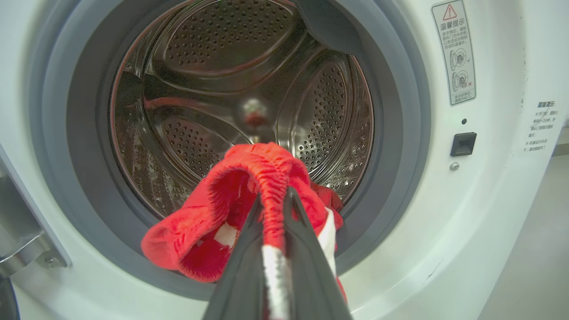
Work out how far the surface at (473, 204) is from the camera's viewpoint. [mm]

212mm

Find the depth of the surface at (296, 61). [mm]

464mm

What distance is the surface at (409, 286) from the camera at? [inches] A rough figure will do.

10in

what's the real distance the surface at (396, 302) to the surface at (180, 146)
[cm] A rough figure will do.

54cm

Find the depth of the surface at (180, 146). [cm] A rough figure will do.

54cm

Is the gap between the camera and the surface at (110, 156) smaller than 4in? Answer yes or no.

No

